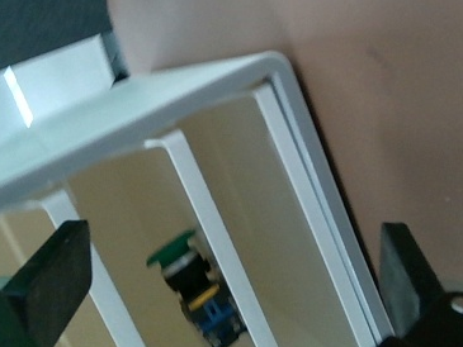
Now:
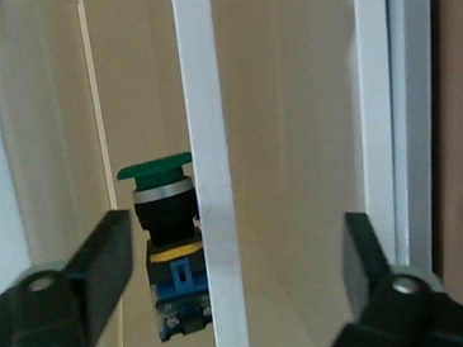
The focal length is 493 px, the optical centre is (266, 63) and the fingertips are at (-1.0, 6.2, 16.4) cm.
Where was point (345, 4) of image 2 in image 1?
[257, 114]
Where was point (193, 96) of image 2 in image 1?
[193, 195]
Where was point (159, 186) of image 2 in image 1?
[176, 260]
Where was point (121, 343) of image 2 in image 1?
out of view
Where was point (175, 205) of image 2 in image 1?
[191, 268]
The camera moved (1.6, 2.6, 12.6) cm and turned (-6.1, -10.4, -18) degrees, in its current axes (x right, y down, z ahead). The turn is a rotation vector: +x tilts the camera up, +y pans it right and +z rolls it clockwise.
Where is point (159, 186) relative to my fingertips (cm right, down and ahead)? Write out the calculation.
Same point in image 1: (176, 260)
Lens distortion: small
With the camera's turn undone = (176, 260) rotated by (6.1, 10.4, 18) degrees = (222, 177)
Shift in x = 222 − 159 = 63 px
Pixels from centre = 222 − 266 = -44 px
Depth = (focal length × move right − pixels from centre × move ahead) / shift = (493 × 1.6 − (-44) × 12.6) / 63 = (788.8 − (-554.4)) / 63 = 1343.2 / 63 = 21.3 cm
Right of the camera = (x − centre x) × depth / focal length = (159 − 266) × 21.3 / 493 = -4.6 cm
Down from the camera = (y − centre y) × depth / focal length = (186 − 63) × 21.3 / 493 = 5.3 cm
Offset = (right, down, depth) − fingertips = (-4.6, 5.3, 21.3) − (-1.0, 6.2, 16.4) = (-3.6, -0.9, 4.9) cm
Would closing now pinch that exact spot? no
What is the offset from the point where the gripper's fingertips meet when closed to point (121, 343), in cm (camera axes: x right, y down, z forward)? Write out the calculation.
Same point in image 1: out of view, so can't triangulate
Estimated depth ≈ 22.7 cm
Right of the camera ≈ -6.8 cm
Down from the camera ≈ 13.1 cm
Offset = (right, down, depth) − fingertips = (-6.8, 13.1, 22.7) − (-1.0, 6.2, 16.4) = (-5.8, 6.9, 6.3) cm
Would closing now pinch that exact spot? no
